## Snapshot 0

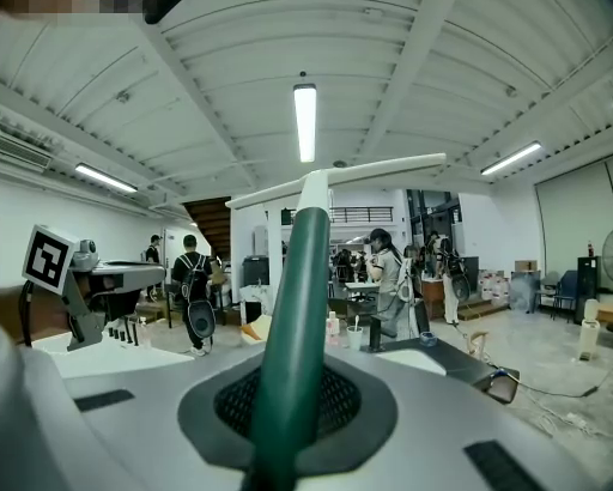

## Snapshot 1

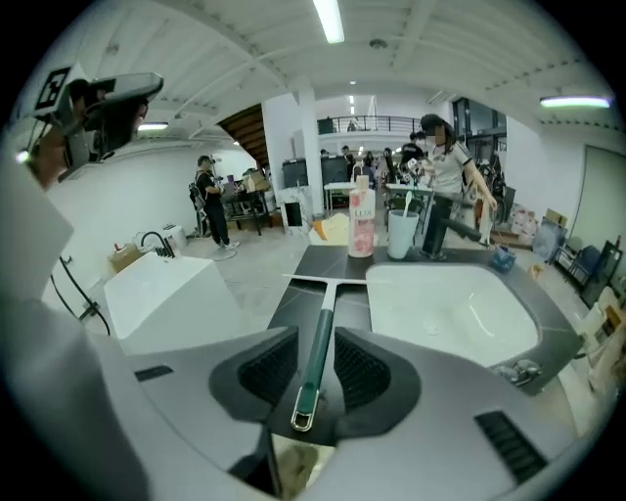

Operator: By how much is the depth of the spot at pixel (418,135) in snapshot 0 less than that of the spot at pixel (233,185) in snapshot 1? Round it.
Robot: 0.8 m
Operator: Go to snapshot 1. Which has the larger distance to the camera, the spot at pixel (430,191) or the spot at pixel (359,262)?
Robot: The spot at pixel (430,191)
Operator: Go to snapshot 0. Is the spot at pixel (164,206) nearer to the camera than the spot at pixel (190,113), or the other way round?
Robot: The spot at pixel (190,113)
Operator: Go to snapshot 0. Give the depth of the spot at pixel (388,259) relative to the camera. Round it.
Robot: 1.8 m
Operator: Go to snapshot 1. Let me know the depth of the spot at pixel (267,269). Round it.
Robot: 1.8 m
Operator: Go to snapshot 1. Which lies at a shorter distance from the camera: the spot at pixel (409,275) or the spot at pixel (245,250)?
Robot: The spot at pixel (409,275)
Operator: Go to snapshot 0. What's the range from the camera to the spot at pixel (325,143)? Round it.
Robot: 2.4 m
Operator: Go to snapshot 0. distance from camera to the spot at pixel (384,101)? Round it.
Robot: 1.5 m
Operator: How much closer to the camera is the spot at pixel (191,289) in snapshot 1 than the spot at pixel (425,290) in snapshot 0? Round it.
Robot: 2.4 m
